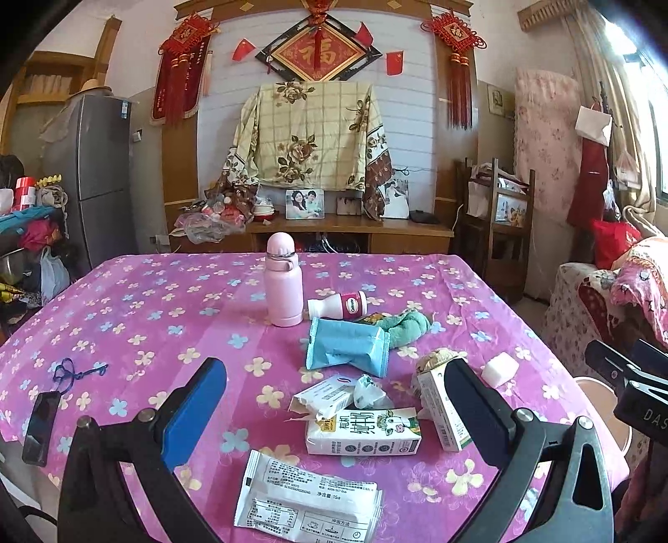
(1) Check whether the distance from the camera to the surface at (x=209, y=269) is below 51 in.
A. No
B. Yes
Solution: B. Yes
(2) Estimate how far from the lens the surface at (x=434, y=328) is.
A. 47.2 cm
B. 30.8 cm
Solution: A. 47.2 cm
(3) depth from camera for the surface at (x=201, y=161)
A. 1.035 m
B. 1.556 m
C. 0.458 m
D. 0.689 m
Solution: B. 1.556 m
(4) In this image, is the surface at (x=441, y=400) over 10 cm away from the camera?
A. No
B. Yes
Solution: B. Yes
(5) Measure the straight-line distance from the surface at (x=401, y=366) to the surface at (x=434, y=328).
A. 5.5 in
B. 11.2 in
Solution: A. 5.5 in
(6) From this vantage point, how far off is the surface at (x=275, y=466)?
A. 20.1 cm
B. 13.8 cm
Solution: A. 20.1 cm
